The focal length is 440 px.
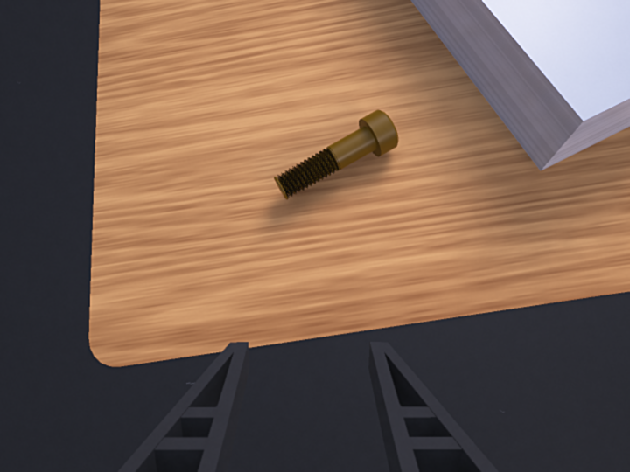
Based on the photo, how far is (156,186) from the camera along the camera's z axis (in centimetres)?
17.3

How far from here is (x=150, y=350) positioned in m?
0.152

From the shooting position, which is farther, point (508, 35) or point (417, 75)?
point (417, 75)

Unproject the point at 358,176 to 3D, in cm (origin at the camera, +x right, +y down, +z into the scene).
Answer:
(1.6, -2.3, 16.5)

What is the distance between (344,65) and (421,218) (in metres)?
0.074

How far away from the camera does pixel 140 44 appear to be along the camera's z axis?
0.644 feet

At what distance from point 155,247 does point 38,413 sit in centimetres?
6.8

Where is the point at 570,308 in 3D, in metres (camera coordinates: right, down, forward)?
(0.084, 0.024, 0.143)

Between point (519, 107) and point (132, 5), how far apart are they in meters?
0.176

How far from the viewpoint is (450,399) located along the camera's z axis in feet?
0.454

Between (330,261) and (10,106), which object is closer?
(330,261)

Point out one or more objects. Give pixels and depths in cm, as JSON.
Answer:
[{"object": "bolt", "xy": [341, 153], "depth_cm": 15.5}]

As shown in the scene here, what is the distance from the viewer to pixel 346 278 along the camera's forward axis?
154 millimetres

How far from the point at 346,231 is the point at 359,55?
0.078 metres

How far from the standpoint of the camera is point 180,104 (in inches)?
7.24

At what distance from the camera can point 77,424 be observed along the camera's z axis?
0.147 meters

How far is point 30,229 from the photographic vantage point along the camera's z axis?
0.566 feet
